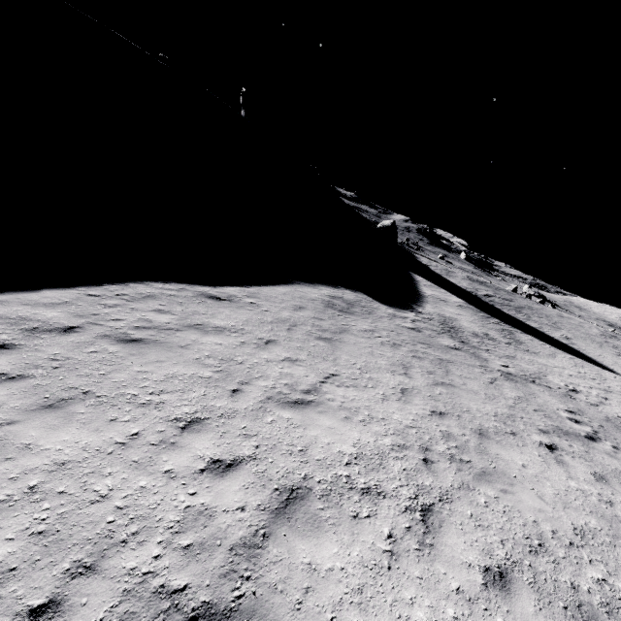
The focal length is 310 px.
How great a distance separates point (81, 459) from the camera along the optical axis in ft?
14.2

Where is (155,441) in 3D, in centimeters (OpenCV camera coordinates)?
(-247, 208, 495)

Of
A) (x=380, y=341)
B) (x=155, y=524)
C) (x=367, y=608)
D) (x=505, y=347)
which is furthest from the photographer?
(x=505, y=347)

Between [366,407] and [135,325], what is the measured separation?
20.5ft

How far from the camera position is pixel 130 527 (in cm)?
367

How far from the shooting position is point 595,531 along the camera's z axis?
5770 mm

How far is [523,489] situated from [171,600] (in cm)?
657

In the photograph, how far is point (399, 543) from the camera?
4.34 metres

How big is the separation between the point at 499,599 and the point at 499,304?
35.4 m

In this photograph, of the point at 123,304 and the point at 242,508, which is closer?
the point at 242,508

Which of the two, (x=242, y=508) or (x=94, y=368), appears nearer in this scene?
(x=242, y=508)

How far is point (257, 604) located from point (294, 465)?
2.01 meters

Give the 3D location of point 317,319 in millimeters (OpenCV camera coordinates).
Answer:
(292, 369, 12438)

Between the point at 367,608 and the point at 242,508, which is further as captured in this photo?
the point at 242,508

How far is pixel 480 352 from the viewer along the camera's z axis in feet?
54.4

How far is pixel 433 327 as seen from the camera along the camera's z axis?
723 inches

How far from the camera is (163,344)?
761cm

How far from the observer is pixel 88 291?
902 centimetres

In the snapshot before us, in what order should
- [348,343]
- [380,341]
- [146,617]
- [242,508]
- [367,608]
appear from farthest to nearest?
[380,341] > [348,343] > [242,508] > [367,608] > [146,617]

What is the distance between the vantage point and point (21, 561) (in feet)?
10.3

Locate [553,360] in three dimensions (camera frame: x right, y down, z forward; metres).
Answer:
(16.38, 3.37, 20.92)

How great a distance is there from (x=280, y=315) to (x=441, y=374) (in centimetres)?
619

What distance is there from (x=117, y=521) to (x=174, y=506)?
625 mm
